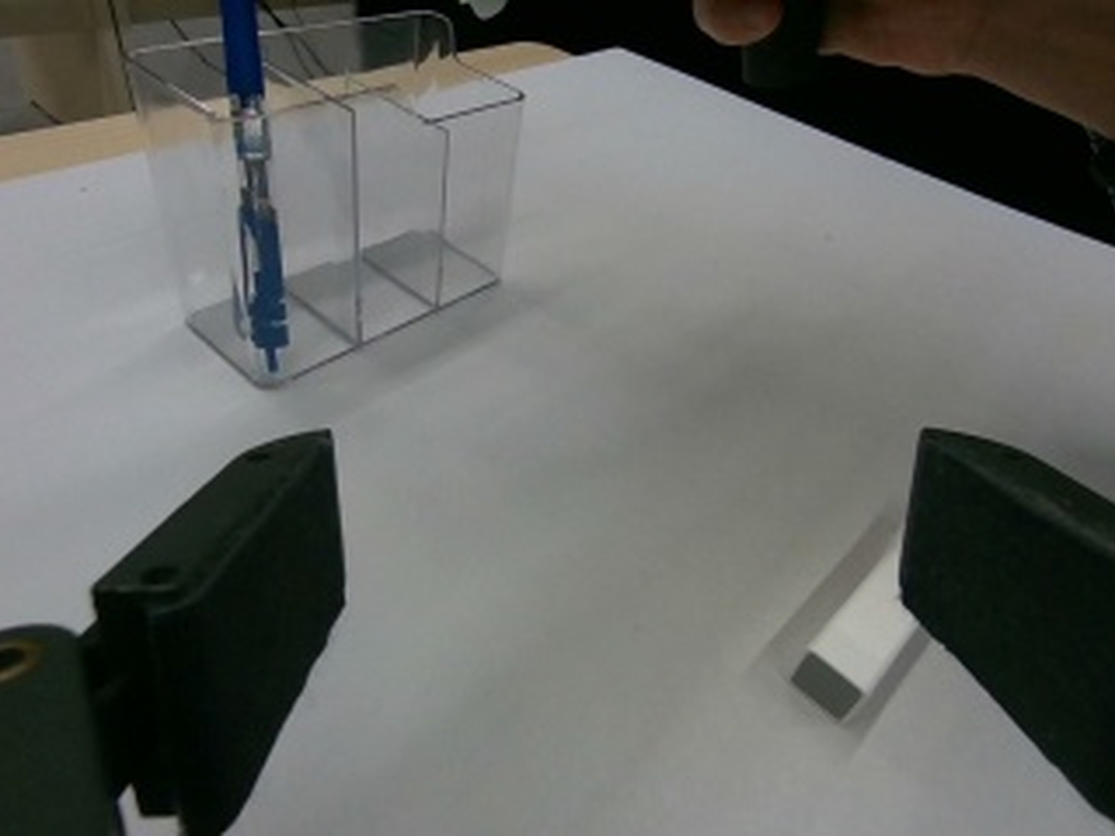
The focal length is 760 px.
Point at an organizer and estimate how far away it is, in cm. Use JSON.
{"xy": [391, 123], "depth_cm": 24.9}
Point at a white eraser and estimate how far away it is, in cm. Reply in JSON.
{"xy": [855, 649], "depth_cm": 20.6}
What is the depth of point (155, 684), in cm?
6.3
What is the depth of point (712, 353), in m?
0.335
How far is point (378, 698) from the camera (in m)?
0.197
